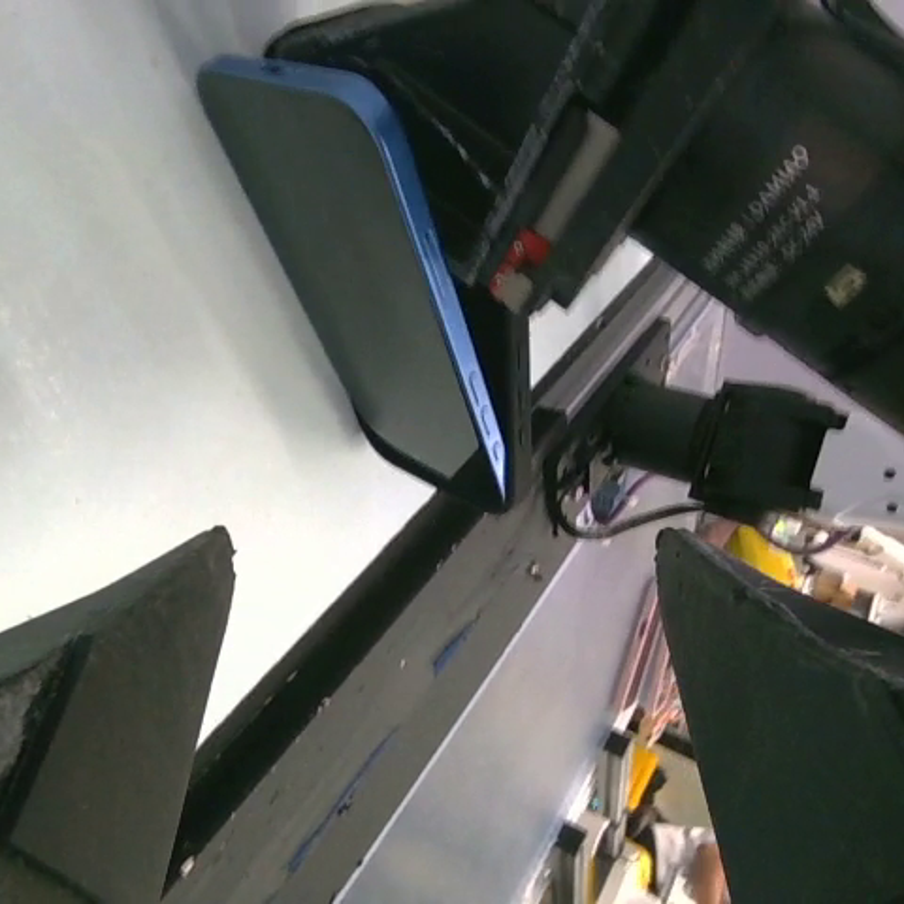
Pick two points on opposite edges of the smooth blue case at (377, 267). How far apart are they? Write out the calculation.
Real size: about 14.4 cm
Opposite edges: (273, 59), (498, 509)
Size in the image = sqrt((498 - 273)^2 + (509 - 59)^2) = 503 px
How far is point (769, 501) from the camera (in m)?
0.43
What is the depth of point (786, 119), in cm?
13.5
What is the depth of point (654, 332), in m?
0.55
